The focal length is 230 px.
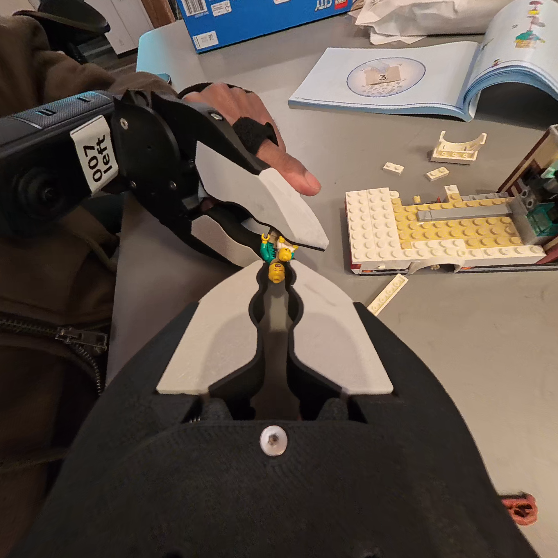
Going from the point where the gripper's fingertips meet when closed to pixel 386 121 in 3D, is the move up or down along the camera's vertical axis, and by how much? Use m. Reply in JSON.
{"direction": "up", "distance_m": 0.158}

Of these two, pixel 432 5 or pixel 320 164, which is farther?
pixel 432 5

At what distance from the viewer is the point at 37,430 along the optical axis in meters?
0.137

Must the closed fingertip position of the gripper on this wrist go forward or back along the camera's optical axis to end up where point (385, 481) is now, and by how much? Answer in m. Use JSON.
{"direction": "back", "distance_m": 0.100}

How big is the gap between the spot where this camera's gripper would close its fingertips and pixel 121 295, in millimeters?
155

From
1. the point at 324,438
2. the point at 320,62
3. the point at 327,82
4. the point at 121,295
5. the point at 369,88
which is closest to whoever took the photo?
the point at 324,438

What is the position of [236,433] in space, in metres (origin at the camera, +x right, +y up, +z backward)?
(-0.009, -0.034, -0.051)

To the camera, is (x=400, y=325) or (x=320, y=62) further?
(x=320, y=62)

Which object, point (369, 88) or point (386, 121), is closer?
point (386, 121)

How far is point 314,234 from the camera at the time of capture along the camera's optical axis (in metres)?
0.134

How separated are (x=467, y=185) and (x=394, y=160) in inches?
2.56

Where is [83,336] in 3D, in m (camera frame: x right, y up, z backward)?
(-0.142, -0.041, -0.170)

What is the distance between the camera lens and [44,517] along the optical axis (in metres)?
0.043

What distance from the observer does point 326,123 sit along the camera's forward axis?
26.4 centimetres

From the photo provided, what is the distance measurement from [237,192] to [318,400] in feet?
0.373

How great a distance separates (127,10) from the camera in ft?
8.142

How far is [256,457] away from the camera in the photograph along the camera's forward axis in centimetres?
4.7

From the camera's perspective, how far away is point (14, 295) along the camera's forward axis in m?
0.143

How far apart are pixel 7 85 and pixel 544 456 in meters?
0.466

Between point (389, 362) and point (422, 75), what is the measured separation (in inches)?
13.29

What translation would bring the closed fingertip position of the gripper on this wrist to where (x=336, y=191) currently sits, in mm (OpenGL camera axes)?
(54, 73, -74)

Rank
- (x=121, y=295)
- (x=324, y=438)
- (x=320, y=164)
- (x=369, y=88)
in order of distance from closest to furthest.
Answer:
(x=324, y=438)
(x=121, y=295)
(x=320, y=164)
(x=369, y=88)

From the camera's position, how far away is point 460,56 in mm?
258

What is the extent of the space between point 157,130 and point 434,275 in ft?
0.658

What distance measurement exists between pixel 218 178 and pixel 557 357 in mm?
221

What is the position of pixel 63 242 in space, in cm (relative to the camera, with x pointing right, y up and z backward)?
(-16.8, 2.9, -18.3)

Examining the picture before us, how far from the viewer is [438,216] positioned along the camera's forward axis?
0.537 ft
